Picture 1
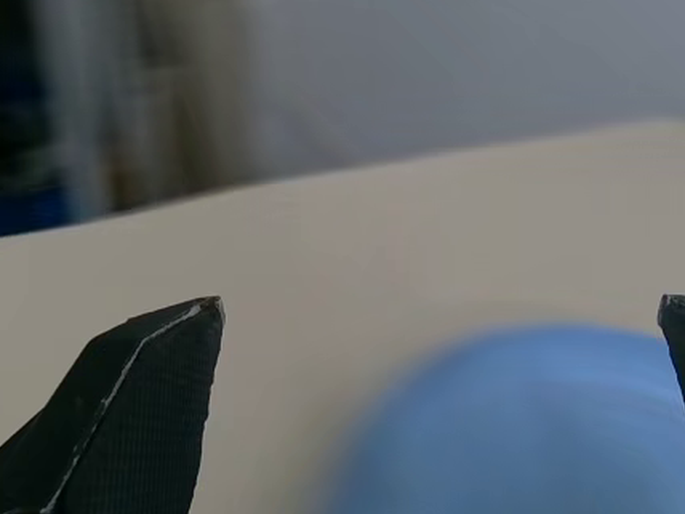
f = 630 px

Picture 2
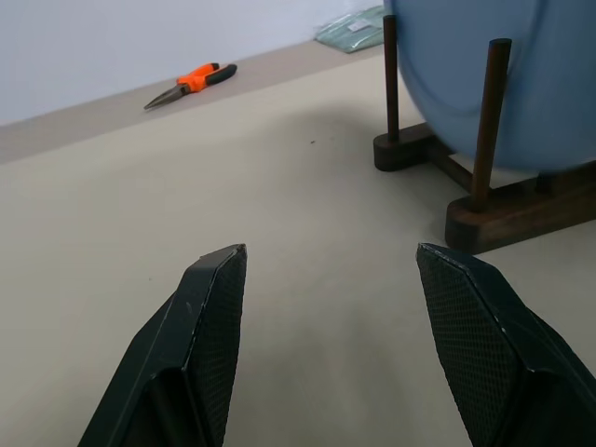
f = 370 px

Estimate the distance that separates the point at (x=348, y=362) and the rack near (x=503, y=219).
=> 0.103 m
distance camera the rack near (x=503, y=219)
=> 0.176 m
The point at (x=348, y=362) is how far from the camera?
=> 0.140 m
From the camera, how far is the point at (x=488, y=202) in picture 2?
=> 0.183 m
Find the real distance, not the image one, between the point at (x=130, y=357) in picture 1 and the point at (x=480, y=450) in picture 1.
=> 0.138 m
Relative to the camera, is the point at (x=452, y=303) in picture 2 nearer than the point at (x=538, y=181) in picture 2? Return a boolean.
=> true
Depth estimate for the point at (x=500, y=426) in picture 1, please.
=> 0.195 m
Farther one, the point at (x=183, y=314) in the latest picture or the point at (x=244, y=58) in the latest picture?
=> the point at (x=244, y=58) in the latest picture
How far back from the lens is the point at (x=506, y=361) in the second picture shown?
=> 0.062 m
